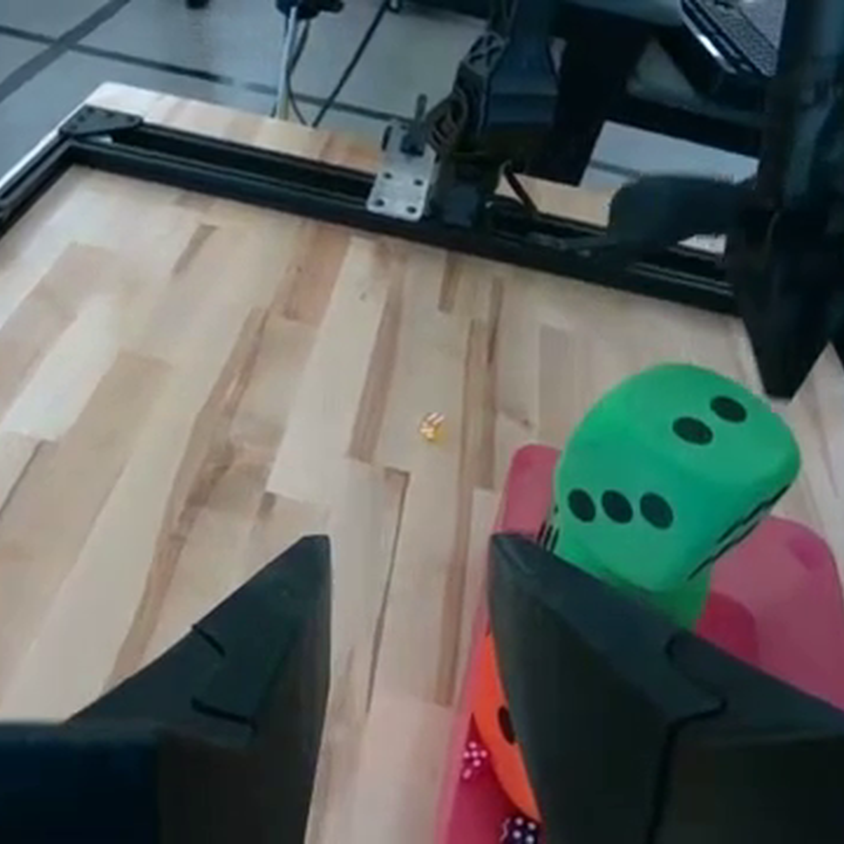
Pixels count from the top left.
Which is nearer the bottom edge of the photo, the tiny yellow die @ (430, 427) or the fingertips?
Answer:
The fingertips are closer to the bottom edge than the tiny yellow die @ (430, 427).
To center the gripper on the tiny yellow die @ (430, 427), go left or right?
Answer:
Should be right.
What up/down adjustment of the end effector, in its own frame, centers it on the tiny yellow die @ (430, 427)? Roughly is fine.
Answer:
Move 0.13 metres down.
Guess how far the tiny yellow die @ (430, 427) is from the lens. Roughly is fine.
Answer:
I'd estimate 0.54 metres.
